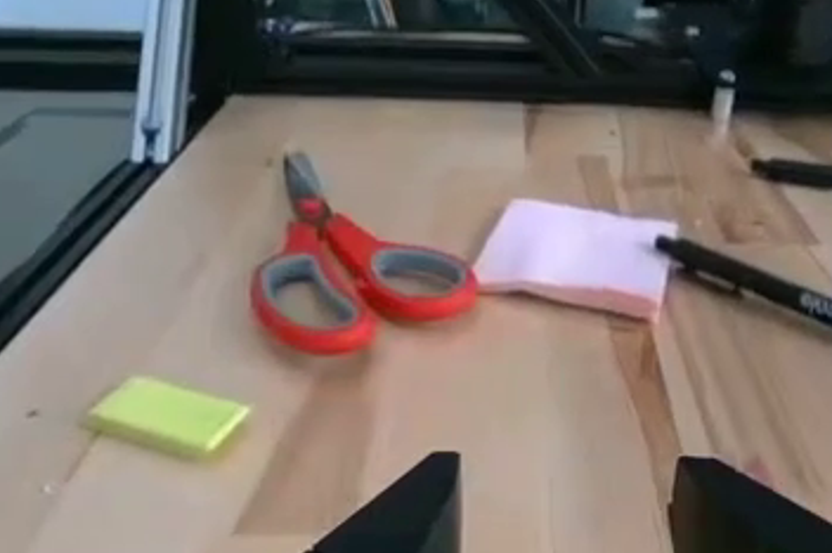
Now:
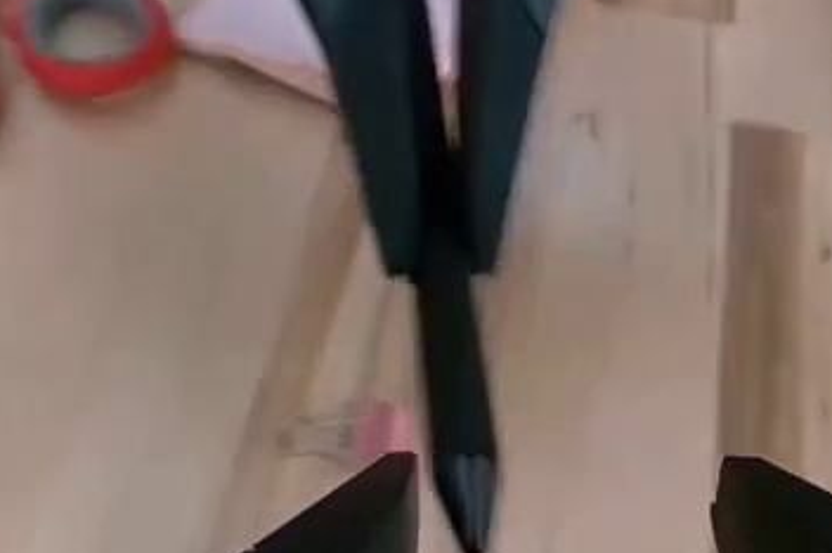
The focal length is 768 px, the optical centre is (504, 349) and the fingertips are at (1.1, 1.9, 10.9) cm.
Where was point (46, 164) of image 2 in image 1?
[415, 367]
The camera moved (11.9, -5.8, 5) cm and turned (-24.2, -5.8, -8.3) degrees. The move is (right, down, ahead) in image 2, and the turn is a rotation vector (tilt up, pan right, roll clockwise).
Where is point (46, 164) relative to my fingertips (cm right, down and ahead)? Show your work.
In image 1: (415, 367)
Lens distortion: small
With the camera's turn undone = (415, 367) rotated by (24.2, 5.8, 8.3) degrees = (513, 18)
Disparity in x = 513 − 46 = 467 px
Pixels from centre = 513 − 504 = 9 px
Depth = (focal length × move right − pixels from centre × move ahead) ÷ disparity = (768 × 11.9 − 9 × 5) ÷ 467 = (9139.2 − 45) ÷ 467 = 9094.2 ÷ 467 = 19.5 cm
Right of the camera ≈ -11.8 cm
Down from the camera ≈ -4.8 cm
Offset = (right, down, depth) − fingertips = (-11.8, -4.8, 19.5) − (1.1, 1.9, 10.9) = (-12.9, -6.7, 8.6) cm
Between the fingers? no
